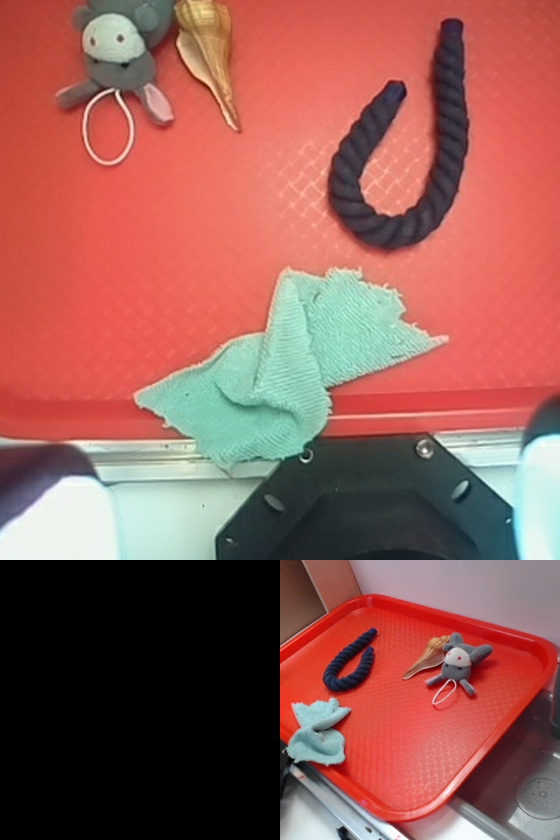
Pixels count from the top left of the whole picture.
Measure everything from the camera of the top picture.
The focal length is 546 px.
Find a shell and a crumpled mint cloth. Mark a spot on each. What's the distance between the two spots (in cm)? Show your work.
Shell: pixel (208, 47), depth ≈ 28.3 cm
Crumpled mint cloth: pixel (289, 364), depth ≈ 26.9 cm
Difference across the image ≈ 16.9 cm
Depth difference = 28.3 − 26.9 = 1.4 cm
Distance = √(difference across the image² + depth difference²) = √(16.9² + 1.4²) = 17.0 cm
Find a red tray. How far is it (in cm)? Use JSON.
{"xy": [35, 315], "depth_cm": 28.9}
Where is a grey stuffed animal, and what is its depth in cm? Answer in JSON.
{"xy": [122, 38], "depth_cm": 27.3}
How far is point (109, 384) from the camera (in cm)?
28.4
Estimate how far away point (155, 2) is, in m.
0.28
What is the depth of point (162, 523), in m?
0.28
